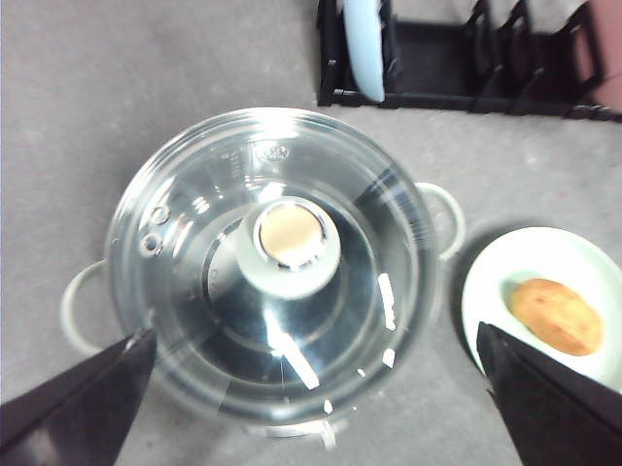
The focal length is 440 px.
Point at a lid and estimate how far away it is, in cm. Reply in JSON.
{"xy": [270, 245], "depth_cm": 27.3}
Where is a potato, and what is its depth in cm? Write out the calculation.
Position in the image: (558, 316)
Edges: (539, 337), (578, 295)
Apparent size = √((578 - 539)² + (337 - 295)²) = 57 px
Actual size ≈ 5.7 cm
Distance = focal length · actual size / apparent size = 440 · 5.7 / 57 = 44.0 cm
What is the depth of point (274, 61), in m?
0.538
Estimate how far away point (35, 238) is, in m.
0.446
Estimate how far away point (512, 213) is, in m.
0.526
